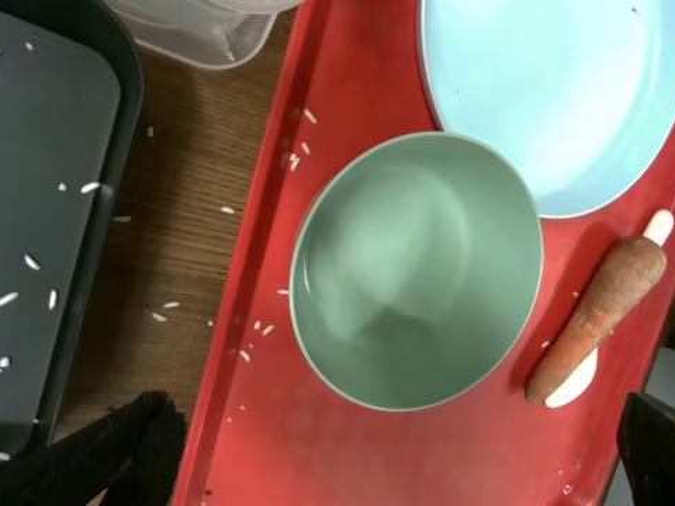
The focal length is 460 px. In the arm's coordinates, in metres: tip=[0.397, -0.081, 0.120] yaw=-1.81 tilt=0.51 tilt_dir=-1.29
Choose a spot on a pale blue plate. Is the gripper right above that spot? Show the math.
Pale blue plate: pixel (556, 75)
Going straight down, the gripper lands at: (290, 293)
Error right in the image ≈ 0.156 m
Error up in the image ≈ 0.099 m
Image right, in the arm's axes = (cos(yaw), sin(yaw)) = (cos(-1.81), sin(-1.81)) = (-0.237, -0.972)
Image up, in the arm's axes = (-sin(yaw), cos(yaw)) = (0.972, -0.237)
Move = error right × image right + error up × image up = 0.156 × (-0.237, -0.972) + 0.099 × (0.972, -0.237) = (0.059, -0.175) m
Goal = tip + move = (0.397, -0.081) + (0.059, -0.175) = (0.456, -0.256) m
Distance to move = √(0.059² + (-0.175)²) = 0.185 m
Lined up (within 0.02 m)? 0.185 ≥ 0.02, so no
